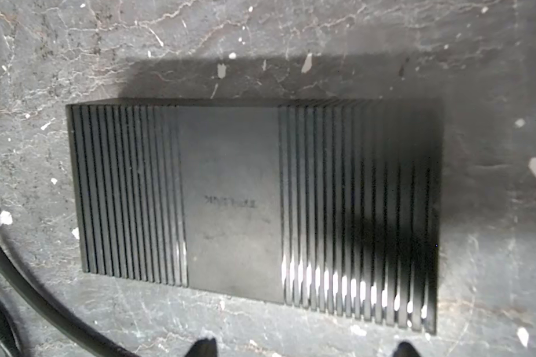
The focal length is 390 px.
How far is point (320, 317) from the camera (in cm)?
16.1
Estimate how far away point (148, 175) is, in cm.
14.5
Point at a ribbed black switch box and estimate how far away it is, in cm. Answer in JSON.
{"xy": [279, 201], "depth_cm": 13.0}
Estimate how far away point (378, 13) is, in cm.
13.7
